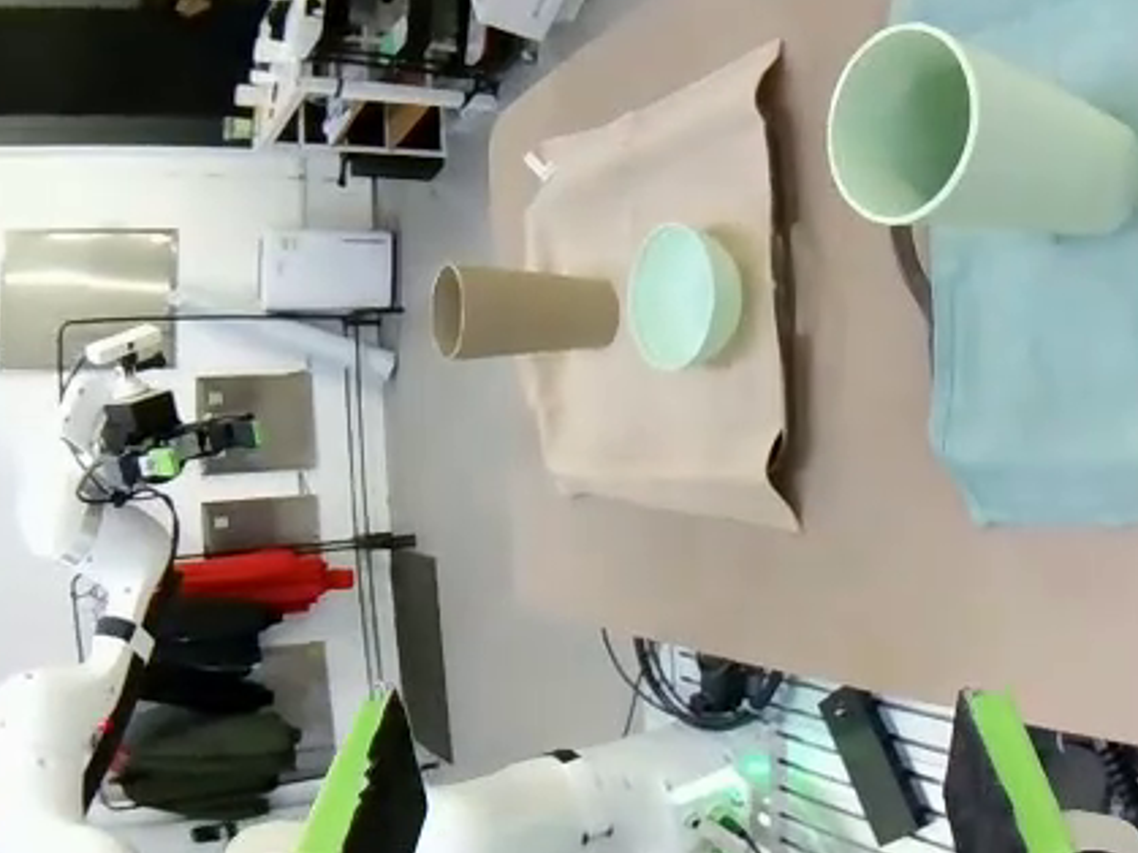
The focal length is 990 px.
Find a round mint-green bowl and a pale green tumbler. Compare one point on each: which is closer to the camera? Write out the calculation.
Round mint-green bowl: pixel (685, 286), depth ≈ 75.2 cm
Pale green tumbler: pixel (919, 156), depth ≈ 44.7 cm
Compare the depths: 44.7 < 75.2
Closer: pale green tumbler
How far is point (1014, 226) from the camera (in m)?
0.43
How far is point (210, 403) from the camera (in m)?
3.89
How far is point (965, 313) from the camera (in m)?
0.56
